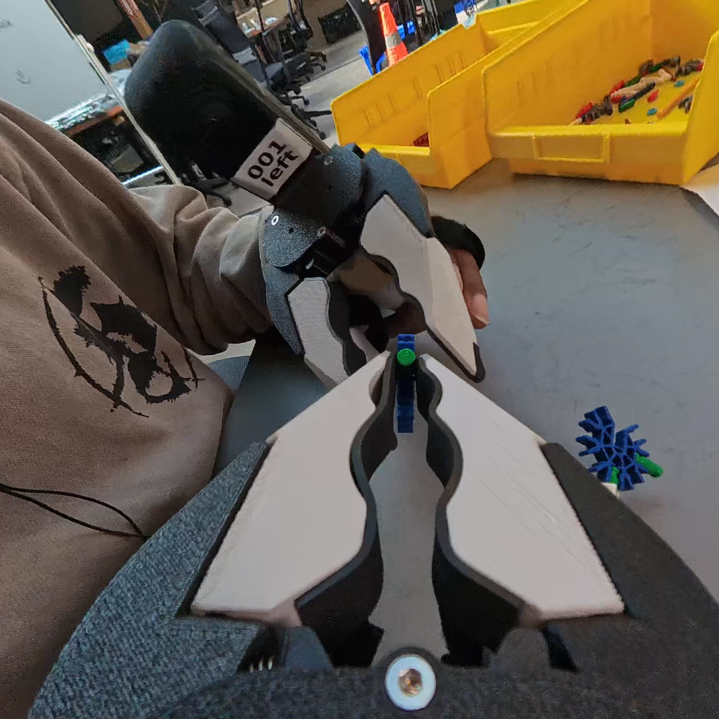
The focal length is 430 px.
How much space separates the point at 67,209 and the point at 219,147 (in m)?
0.214

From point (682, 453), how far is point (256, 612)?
0.715 ft

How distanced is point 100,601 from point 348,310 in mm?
174

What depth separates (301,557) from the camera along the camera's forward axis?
0.070m

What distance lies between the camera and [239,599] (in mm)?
64

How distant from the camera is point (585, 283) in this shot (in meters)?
0.312

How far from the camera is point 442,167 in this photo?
50.4 cm

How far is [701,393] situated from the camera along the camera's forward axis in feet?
0.687

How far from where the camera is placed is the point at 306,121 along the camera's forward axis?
4120 millimetres

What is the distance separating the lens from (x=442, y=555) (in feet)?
0.224

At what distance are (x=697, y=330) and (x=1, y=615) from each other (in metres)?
0.380

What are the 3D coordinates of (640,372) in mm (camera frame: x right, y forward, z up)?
(167, 236, -8)

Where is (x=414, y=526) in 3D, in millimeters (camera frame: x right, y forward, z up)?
(33, 227, -92)

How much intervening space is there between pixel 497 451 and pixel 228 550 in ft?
0.182

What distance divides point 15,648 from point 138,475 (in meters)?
0.097

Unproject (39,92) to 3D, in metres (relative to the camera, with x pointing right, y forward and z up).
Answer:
(-1.706, 2.803, 1.435)

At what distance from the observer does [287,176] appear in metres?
0.254

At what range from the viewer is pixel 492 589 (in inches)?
2.39
